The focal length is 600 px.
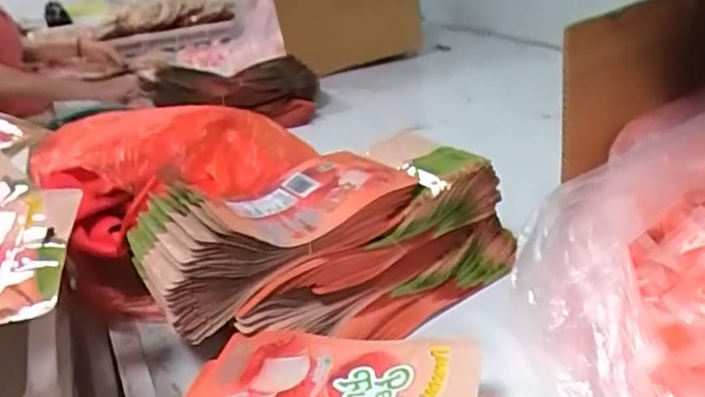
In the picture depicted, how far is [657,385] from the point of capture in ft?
1.22

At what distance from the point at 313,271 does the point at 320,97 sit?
0.60 metres

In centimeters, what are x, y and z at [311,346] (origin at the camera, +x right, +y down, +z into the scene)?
(-3.3, 11.9, 48.7)

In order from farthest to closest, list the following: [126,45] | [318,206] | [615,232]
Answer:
[126,45] > [318,206] > [615,232]

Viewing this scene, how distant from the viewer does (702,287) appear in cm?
41.0

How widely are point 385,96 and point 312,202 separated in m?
0.47

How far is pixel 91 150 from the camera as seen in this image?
0.66 m

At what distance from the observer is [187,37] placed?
1252 mm

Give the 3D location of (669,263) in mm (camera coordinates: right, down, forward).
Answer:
(227, 47, 432)

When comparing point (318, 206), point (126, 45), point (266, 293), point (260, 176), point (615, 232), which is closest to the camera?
point (615, 232)

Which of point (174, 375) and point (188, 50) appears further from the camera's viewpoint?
point (188, 50)

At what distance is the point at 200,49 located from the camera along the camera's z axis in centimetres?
128.9

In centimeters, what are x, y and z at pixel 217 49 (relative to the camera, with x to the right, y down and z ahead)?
(-27.6, -30.6, 123.6)

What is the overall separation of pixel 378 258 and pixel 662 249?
23.6cm

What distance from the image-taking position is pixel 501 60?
3.345 ft

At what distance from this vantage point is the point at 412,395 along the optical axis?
41.5cm

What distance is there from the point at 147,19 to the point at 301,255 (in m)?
0.86

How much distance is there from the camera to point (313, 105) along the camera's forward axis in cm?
102.8

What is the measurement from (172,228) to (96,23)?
0.89 m

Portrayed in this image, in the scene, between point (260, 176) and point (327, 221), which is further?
point (260, 176)

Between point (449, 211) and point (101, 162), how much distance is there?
1.197 ft

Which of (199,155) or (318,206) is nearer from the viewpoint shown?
(318,206)

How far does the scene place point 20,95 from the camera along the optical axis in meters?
1.11
